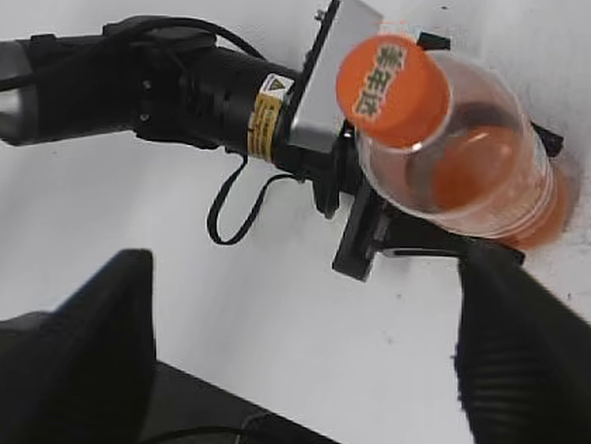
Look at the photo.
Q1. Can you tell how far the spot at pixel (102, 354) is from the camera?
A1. about 0.098 meters

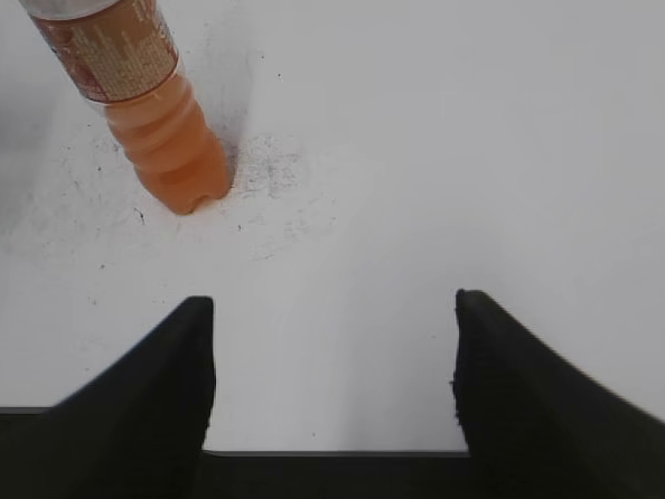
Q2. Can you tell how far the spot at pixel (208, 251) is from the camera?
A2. about 0.373 meters

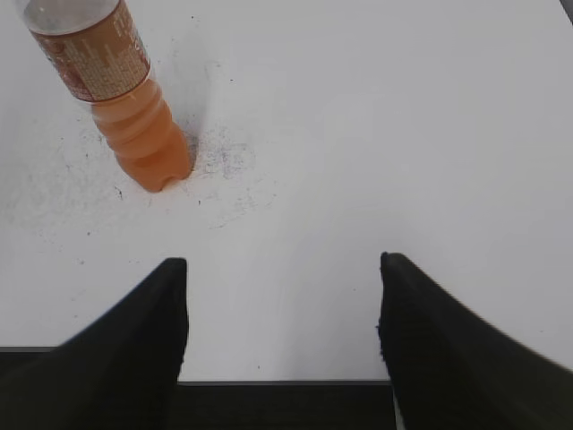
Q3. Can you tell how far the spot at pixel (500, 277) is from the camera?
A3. about 0.323 meters

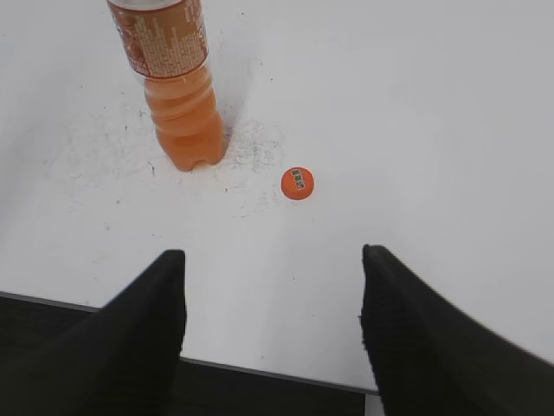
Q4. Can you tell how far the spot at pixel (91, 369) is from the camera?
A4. about 0.068 meters

